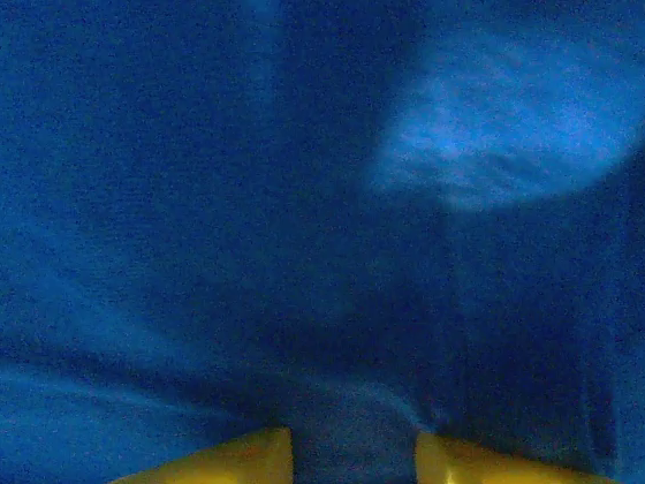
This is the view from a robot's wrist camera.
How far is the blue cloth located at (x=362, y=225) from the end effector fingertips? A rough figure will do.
About 5 centimeters.
